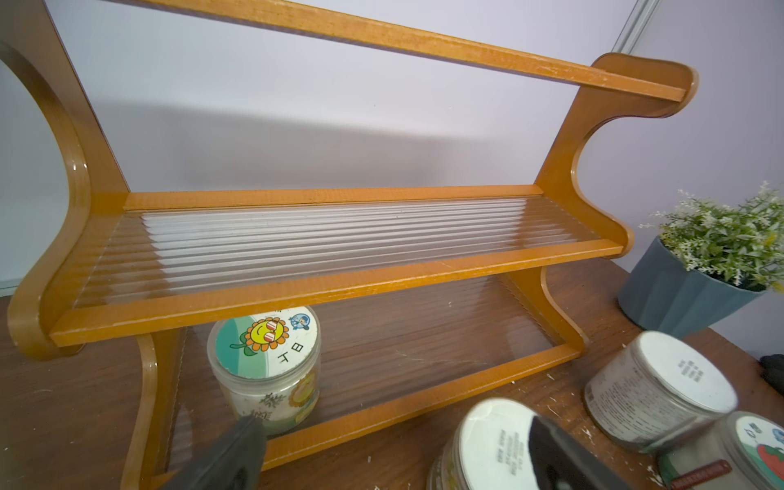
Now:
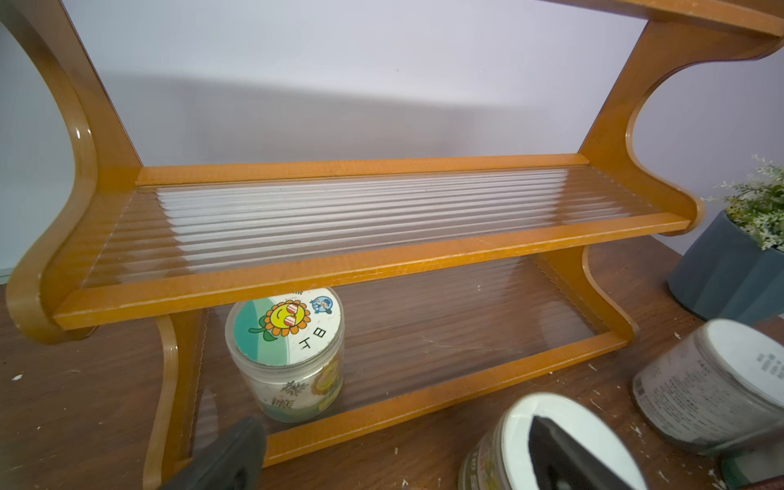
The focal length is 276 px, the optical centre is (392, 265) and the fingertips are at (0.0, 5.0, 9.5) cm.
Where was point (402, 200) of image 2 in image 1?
[376, 226]
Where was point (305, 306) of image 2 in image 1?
[284, 323]
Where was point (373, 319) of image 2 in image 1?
[349, 335]
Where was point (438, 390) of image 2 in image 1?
[409, 400]
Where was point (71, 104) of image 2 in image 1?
[69, 139]
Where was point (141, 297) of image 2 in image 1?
[132, 316]
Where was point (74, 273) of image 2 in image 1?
[67, 294]
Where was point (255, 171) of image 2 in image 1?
[238, 198]
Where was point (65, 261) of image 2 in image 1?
[61, 283]
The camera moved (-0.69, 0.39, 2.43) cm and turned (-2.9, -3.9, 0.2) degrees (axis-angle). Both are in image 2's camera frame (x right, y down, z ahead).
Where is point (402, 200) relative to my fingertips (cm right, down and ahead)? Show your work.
In image 1: (376, 226)
Lens distortion: small, but non-square pixels can throw off triangulation
Depth by eye: about 24.4 cm
Right of the camera: about 1.0 cm
Down from the camera: about -5.4 cm
Offset = (right, down, depth) - fingertips = (1.0, -5.4, 24.4) - (0.0, 5.0, 9.5) = (1.0, -10.4, 14.9) cm
Between the fingers? no
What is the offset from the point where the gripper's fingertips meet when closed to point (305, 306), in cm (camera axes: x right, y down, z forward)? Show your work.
In image 1: (284, 323)
Lens distortion: small
With the camera's turn undone = (284, 323) rotated by (2.9, 3.9, -0.2) degrees = (306, 308)
Shift in y = 308 - 306 = 2 px, too small to triangulate
Depth by eye: about 21.5 cm
Right of the camera: about -6.8 cm
Down from the camera: about 3.0 cm
Offset = (right, down, depth) - fingertips = (-6.8, 3.0, 21.5) - (0.0, 5.0, 9.5) = (-6.8, -2.0, 12.0) cm
Between the fingers? no
